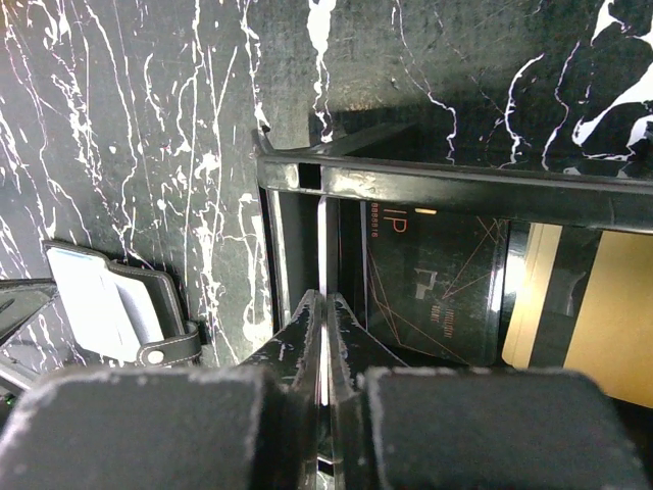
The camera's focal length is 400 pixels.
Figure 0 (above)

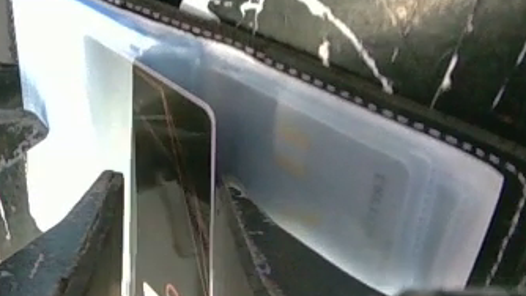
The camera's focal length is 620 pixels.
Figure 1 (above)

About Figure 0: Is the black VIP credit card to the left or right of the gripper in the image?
Right

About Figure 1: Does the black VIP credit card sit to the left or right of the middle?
Left

